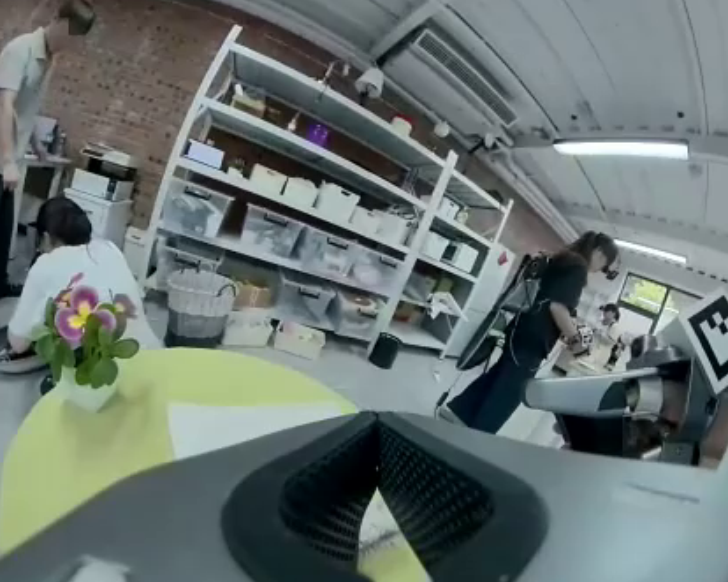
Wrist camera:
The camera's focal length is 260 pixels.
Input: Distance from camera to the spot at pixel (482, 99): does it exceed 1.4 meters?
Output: yep
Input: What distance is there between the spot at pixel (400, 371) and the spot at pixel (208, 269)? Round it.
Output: around 1.7 meters
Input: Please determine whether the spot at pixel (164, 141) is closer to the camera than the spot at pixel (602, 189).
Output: yep
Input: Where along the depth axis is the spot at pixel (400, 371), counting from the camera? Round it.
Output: around 2.3 meters
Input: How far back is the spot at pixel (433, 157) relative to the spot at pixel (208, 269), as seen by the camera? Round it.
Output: around 0.5 meters
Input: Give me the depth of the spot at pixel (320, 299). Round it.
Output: around 2.0 meters
